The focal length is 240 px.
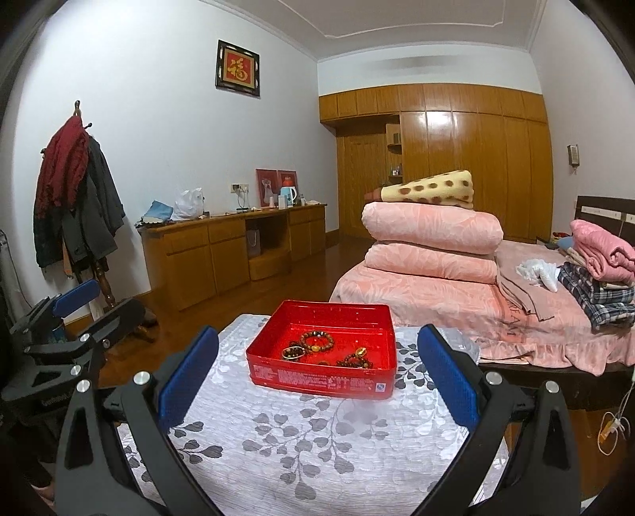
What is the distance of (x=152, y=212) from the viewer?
1.480 metres

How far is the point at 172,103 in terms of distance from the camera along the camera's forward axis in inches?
59.67

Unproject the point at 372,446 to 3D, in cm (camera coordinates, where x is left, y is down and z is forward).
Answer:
(-7.2, 24.9, 25.0)

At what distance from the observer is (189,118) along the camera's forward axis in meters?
1.721

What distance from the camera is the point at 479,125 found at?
2.353m

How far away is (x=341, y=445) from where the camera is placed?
257mm

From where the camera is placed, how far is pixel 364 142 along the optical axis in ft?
12.100

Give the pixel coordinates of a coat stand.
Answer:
[104,283]

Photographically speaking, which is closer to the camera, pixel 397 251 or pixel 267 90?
pixel 397 251

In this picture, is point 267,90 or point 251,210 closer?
point 251,210

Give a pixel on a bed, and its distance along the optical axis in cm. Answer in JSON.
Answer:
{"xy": [457, 286], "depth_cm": 88.3}

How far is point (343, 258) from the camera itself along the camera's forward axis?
2.891 metres

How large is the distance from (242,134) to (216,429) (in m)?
2.663

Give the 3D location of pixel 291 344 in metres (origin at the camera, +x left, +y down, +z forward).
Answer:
(0.058, 0.175, 0.487)

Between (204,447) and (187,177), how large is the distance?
2.147 metres

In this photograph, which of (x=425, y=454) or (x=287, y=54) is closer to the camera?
(x=425, y=454)

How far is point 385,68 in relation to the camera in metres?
2.744

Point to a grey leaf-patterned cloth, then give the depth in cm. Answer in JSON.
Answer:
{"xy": [310, 441], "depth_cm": 26.7}

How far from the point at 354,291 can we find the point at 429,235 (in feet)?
1.272

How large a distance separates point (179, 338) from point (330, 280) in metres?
1.369

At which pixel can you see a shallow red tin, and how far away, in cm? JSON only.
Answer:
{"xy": [322, 383], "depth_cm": 34.8}
